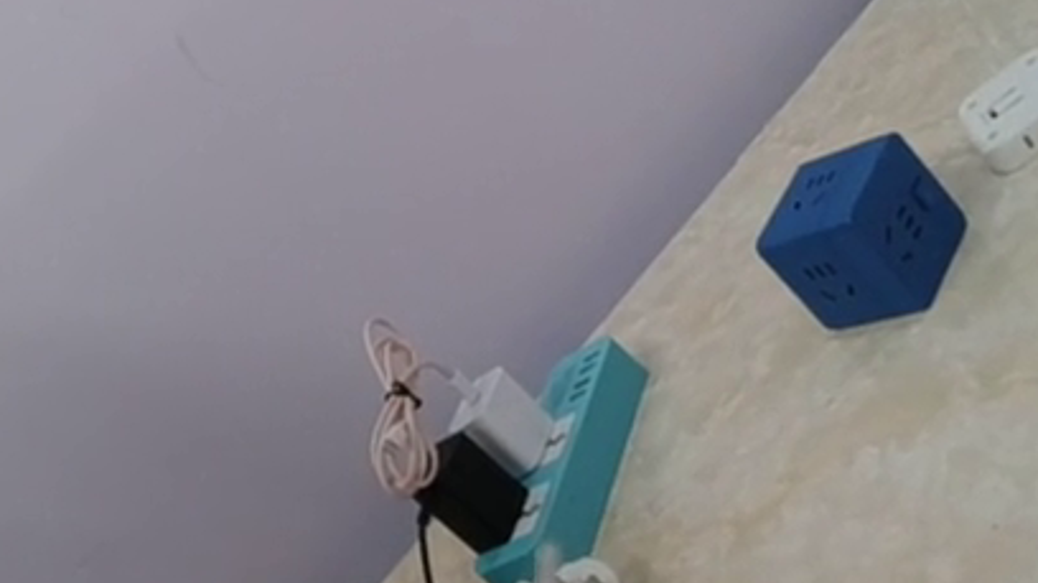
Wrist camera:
Which way in the image should the white adapter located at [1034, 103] be dragged so it ends up nearer the teal power strip, left or right?

left

If a hook dragged the white adapter horizontally until it lined up with the picture's centre, would it move left or right?

left

A tray lid slides in from the camera's right side. Which is hidden first: the blue cube socket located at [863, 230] or the teal power strip?

the blue cube socket

In top-left-origin pixel coordinates, would checking whether the y of the teal power strip is below the y of the blue cube socket numerically return true?

no

